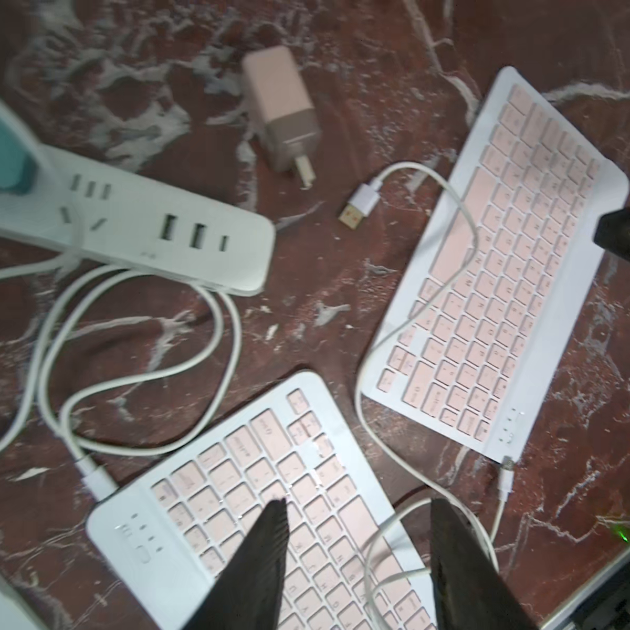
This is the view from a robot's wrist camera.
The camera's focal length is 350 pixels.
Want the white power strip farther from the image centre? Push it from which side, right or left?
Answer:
right
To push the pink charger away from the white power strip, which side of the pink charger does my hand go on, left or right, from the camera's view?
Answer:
left
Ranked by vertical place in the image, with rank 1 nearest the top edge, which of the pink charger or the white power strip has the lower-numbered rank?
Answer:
the pink charger
